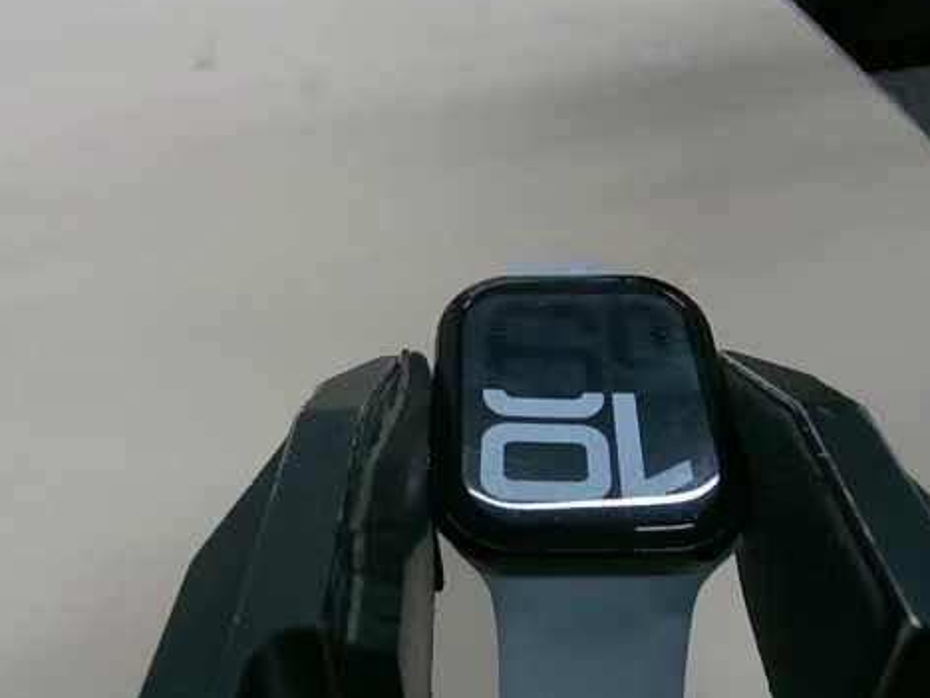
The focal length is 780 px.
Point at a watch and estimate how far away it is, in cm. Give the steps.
Position in the image: (589, 476)
Edges: (449, 542), (735, 535)
Size in pixels = √((735 - 449)² + (542 - 535)²) = 286 px
True size ≈ 2.9 cm
Distance from the camera = focal length × true size / size in pixels = 780 × 2.9 / 286 = 7.9 cm
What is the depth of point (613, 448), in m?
0.082
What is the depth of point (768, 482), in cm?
8.2
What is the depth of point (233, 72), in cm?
30.2
